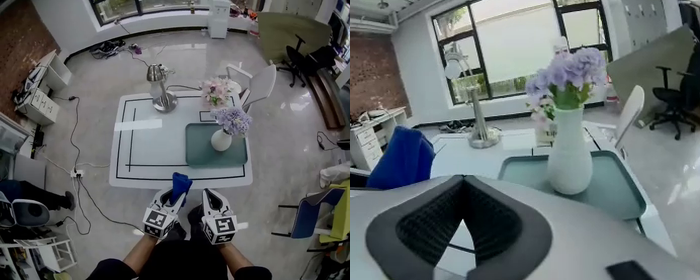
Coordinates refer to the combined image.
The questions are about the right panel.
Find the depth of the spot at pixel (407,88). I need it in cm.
Roughly 283.9 cm
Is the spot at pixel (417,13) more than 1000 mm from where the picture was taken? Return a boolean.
True
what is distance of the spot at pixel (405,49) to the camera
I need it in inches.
Roughly 92.8 in
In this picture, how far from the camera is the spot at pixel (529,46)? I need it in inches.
Roughly 107.8 in
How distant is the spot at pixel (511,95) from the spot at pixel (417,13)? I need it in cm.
Roughly 286.9 cm
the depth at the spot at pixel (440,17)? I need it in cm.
Roughly 228.9 cm
